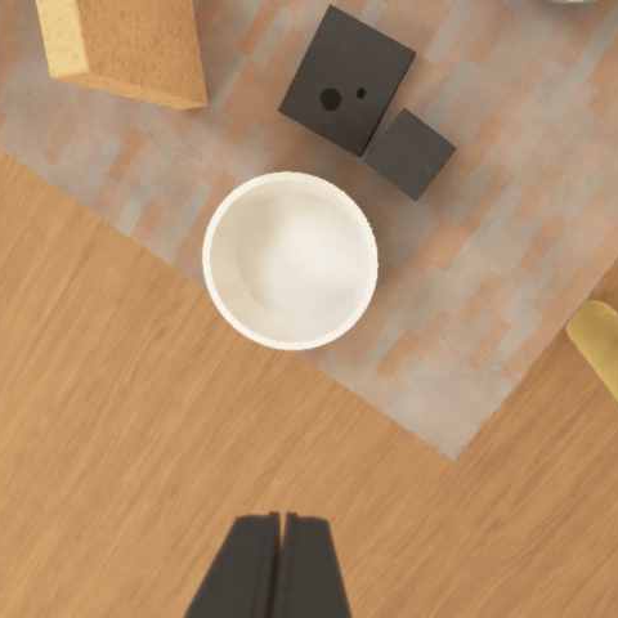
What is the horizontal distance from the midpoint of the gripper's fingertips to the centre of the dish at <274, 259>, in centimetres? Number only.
6.8
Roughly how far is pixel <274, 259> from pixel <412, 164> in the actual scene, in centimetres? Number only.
11.1
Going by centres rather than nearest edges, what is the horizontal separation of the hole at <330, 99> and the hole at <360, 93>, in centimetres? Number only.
1.9
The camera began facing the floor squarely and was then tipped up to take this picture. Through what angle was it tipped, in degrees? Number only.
16
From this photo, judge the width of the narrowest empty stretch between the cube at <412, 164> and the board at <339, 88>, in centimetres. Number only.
0.7
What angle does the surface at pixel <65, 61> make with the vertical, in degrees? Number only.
90
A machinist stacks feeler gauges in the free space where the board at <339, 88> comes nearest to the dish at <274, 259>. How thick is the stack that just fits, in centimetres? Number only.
2.5
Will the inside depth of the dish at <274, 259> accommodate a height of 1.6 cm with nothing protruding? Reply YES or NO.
YES.
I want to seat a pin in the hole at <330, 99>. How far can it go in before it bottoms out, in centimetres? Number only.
0.8
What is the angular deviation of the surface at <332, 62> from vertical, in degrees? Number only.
90
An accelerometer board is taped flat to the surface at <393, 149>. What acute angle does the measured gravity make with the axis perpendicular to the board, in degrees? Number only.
0
